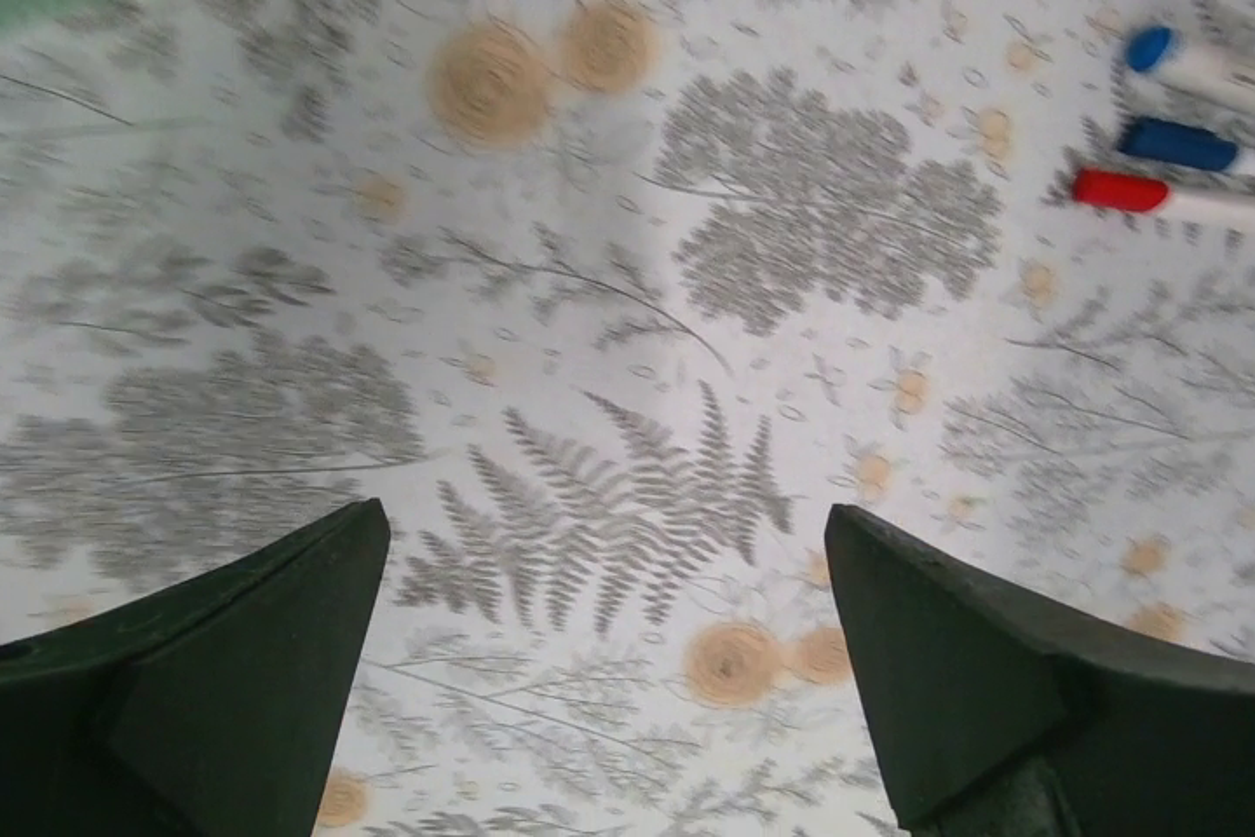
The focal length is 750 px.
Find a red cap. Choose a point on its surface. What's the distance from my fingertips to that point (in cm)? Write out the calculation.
Where the fingertips would meet: at (602, 521), depth ≈ 14.9 cm
Red cap: at (1111, 190), depth ≈ 26.8 cm
Forward = object depth - fingertip depth = 26.8 - 14.9 = 11.9 cm
Right of the fingertips ≈ 18.2 cm
Down from the fingertips ≈ -10.4 cm
Straight-line distance = sqrt(forward^2 + right^2 + down^2) = sqrt(11.9^2 + 18.2^2 + (-10.4)^2) = 24.1 cm
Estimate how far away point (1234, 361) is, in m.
0.299
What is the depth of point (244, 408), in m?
0.266
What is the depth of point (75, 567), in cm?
27.5
